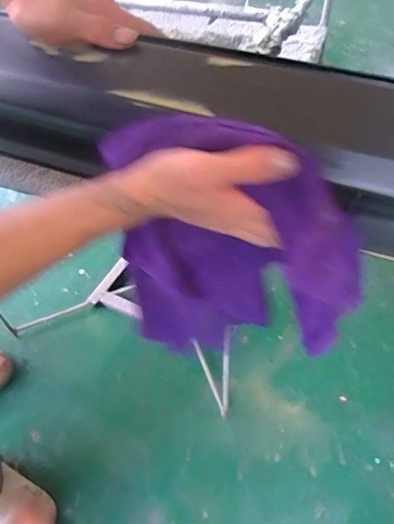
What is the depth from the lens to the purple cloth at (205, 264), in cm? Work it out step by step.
Edges: (122, 243), (357, 242)
Actual size across the line of sight ≈ 23.2 cm
Size in pixels = √((357 - 122)² + (243 - 242)²) = 235 px
Focal length ≈ 410 px
Distance from the camera = focal length · actual size / size in pixels = 410 · 23.2 / 235 = 40.5 cm
